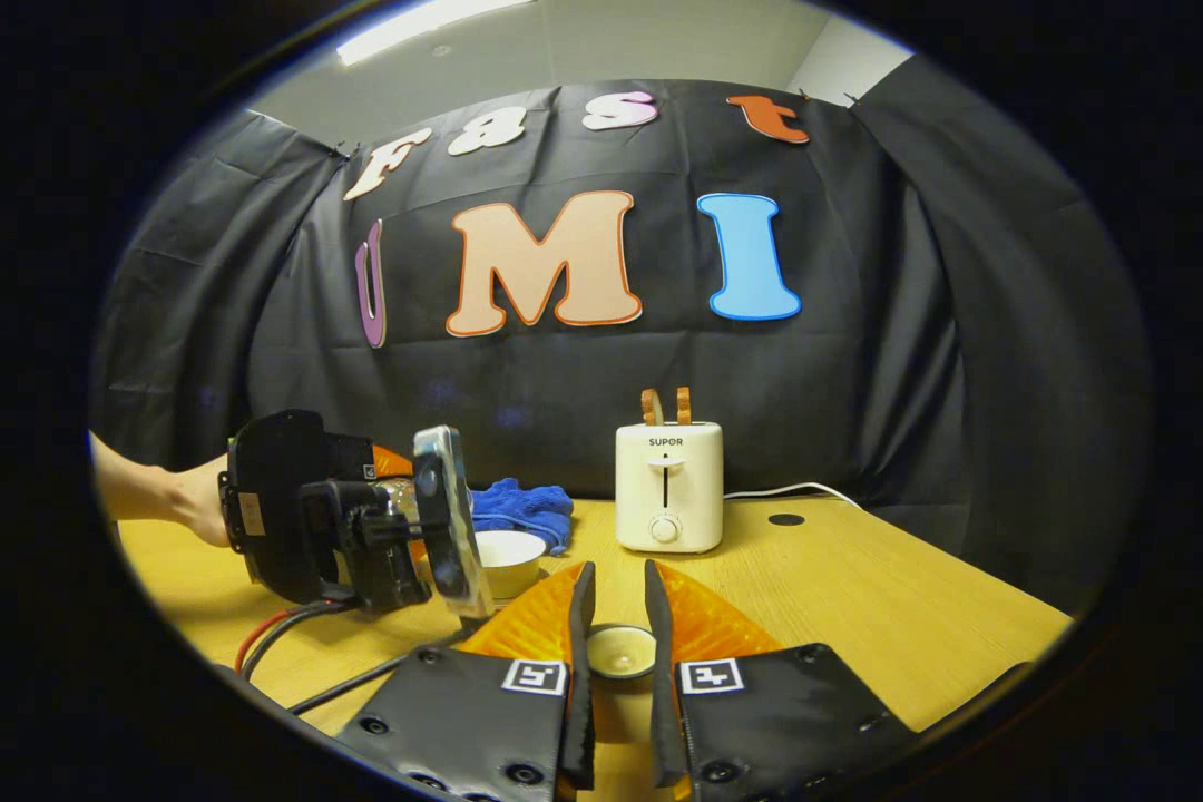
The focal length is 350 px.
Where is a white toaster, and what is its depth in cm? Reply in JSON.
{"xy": [664, 455], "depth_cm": 38.4}
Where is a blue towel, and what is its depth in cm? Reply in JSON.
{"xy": [530, 510], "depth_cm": 43.0}
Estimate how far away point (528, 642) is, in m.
0.076
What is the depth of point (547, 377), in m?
0.634
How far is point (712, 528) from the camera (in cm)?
38.0
